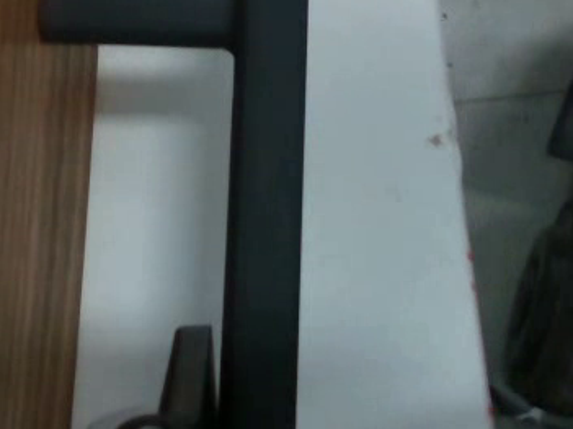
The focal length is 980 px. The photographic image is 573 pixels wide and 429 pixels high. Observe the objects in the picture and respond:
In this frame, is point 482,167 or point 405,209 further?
point 482,167

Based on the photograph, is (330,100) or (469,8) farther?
(469,8)

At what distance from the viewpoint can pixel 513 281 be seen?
77.8cm

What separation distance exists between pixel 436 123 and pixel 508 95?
1.901 feet

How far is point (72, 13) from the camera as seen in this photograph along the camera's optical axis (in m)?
0.196

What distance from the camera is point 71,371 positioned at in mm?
243

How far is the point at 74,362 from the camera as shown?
9.74 inches

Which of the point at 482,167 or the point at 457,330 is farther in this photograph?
the point at 482,167

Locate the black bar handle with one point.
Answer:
(265, 162)

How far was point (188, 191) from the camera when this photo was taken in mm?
259

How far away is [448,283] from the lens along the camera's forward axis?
0.819 ft

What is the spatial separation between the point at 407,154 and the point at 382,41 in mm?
32

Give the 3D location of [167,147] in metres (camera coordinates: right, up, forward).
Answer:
(-0.032, 0.018, 0.262)

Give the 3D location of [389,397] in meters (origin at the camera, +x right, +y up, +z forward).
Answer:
(0.025, -0.045, 0.244)

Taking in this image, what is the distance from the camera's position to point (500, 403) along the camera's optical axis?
0.694m

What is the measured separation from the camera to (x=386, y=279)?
251 millimetres

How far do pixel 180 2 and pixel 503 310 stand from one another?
0.614 m

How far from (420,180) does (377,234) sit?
0.018 meters
